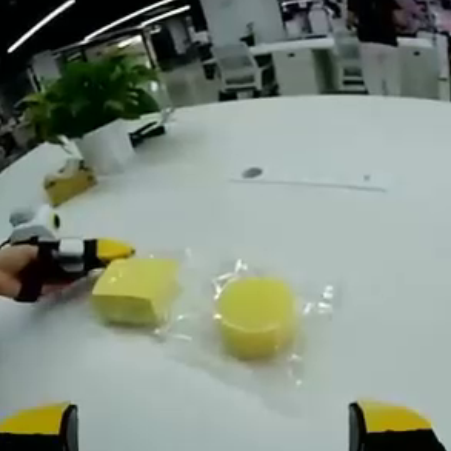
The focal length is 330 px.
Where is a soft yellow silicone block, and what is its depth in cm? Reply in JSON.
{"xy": [136, 290], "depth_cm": 36.0}
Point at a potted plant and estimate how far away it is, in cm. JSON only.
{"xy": [80, 108], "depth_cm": 67.4}
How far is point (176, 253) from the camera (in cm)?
46.2
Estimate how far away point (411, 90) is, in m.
2.15
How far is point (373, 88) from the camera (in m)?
2.23
